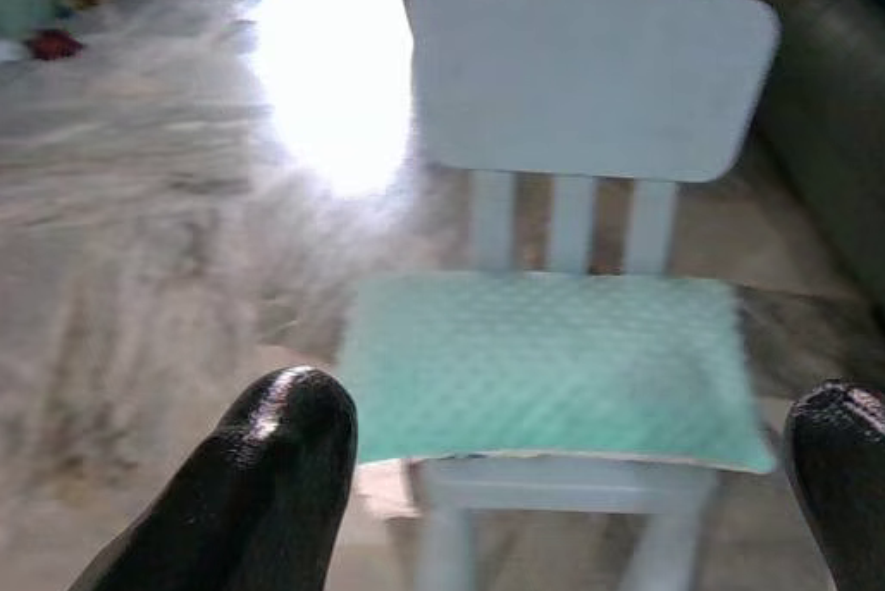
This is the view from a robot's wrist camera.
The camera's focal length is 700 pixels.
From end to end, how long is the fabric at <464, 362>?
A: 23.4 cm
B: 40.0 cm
B
